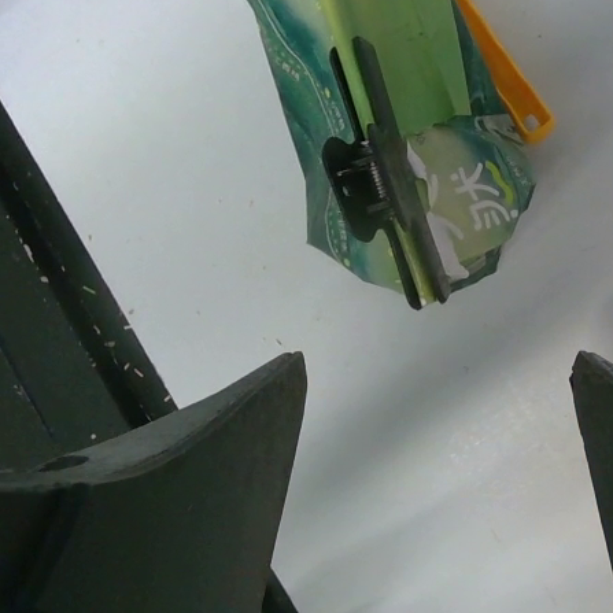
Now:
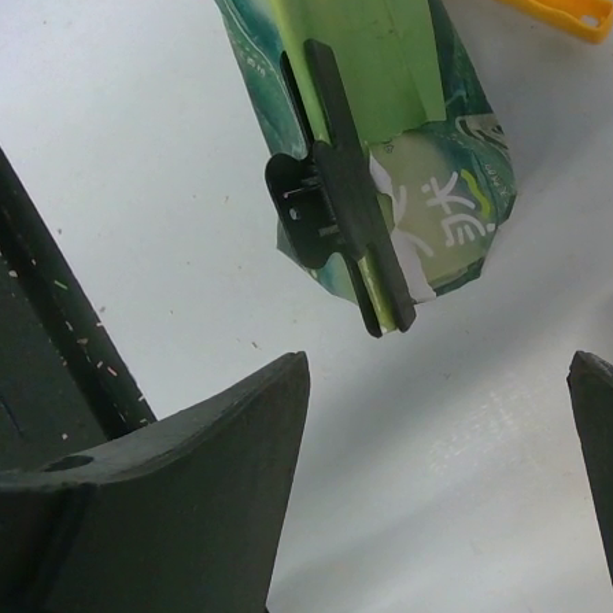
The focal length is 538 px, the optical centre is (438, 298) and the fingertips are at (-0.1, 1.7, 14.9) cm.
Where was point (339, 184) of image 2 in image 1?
[387, 163]
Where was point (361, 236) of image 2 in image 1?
[407, 210]
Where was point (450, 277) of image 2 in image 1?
[477, 260]
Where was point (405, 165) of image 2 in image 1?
[435, 155]
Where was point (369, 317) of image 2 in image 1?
[410, 290]
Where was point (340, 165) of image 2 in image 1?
[387, 147]
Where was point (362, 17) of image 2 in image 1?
[396, 20]
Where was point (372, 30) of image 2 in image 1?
[404, 32]
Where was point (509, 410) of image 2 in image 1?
[527, 400]
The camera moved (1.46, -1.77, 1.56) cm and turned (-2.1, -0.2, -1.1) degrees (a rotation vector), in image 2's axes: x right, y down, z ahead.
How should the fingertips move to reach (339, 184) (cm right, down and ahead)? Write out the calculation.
Same point in image 1: (387, 163)
Lens distortion: small
Corrected for the turn = (387, 163) rotated by (2.1, 0.2, 1.1) degrees = (391, 141)
Shift in x = 391 − 339 = 52 px
Pixels from centre = 391 − 438 = -47 px
Depth = (focal length × move right − pixels from centre × move ahead) ÷ shift = (538 × 1.46 − (-47) × 1.56) ÷ 52 = (785.48 − (-73.32)) ÷ 52 = 858.8 ÷ 52 = 16.5 cm
Right of the camera = (x − centre x) × depth ÷ focal length = (339 − 438) × 16.5 ÷ 538 = -3.0 cm
Down from the camera = (y − centre y) × depth ÷ focal length = (184 − 298) × 16.5 ÷ 538 = -3.5 cm
From the fingertips = (right, down, depth) − fingertips = (-3.0, -3.5, 16.5) − (-0.1, 1.7, 14.9) = (-2.9, -5.2, 1.6) cm
If I closed now, would that point be between the fingertips? no
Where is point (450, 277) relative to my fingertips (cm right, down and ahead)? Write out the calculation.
Same point in image 1: (477, 260)
Lens distortion: small
Corrected for the turn = (477, 260) rotated by (2.1, 0.2, 1.1) degrees = (480, 241)
Shift in y = 241 − 277 = -36 px
Pixels from centre = 241 − 298 = -57 px
Depth = (focal length × move down − pixels from centre × move ahead) ÷ shift = (538 × (-1.77) − (-57) × 1.56) ÷ (-36) = (-952.26 − (-88.92)) ÷ (-36) = -863.34 ÷ (-36) = 24.0 cm
Right of the camera = (x − centre x) × depth ÷ focal length = (450 − 438) × 24.0 ÷ 538 = 0.5 cm
Down from the camera = (y − centre y) × depth ÷ focal length = (277 − 298) × 24.0 ÷ 538 = -0.9 cm
From the fingertips = (right, down, depth) − fingertips = (0.5, -0.9, 24.0) − (-0.1, 1.7, 14.9) = (0.6, -2.6, 9.1) cm
If I closed now, would that point be between the fingertips? no
